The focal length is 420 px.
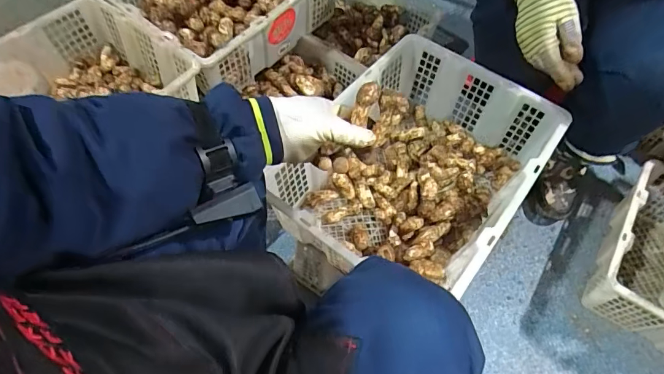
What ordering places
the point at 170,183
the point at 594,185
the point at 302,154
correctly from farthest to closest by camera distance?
the point at 594,185, the point at 302,154, the point at 170,183

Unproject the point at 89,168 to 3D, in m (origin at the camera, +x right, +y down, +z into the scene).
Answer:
(-0.194, -0.015, 0.336)

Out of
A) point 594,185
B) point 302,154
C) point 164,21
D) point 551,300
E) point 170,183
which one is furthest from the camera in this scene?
point 594,185

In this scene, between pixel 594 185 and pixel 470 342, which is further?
pixel 594 185

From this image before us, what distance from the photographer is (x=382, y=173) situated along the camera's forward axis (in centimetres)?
80.3

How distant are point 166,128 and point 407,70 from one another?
59.8 cm

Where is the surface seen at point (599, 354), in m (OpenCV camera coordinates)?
(0.532, 0.331, 0.827)

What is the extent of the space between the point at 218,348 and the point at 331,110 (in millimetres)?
268

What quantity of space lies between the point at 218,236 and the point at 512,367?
66.7 centimetres

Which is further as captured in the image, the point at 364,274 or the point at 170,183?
the point at 364,274

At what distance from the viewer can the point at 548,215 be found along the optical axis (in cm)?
93.8

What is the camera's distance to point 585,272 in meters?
0.910

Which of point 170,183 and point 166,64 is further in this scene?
point 166,64

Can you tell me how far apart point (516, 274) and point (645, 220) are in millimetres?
341

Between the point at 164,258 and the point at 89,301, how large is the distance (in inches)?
2.92

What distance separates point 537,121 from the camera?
0.773 metres

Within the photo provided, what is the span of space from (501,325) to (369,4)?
898mm

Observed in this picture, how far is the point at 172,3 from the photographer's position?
837 mm

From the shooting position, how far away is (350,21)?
108.4 cm

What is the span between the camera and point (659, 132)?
0.998 meters

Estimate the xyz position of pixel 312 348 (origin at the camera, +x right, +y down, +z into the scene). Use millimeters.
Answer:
(-18, 150, 391)

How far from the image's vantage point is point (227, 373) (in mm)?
391

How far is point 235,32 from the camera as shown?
2.716 ft
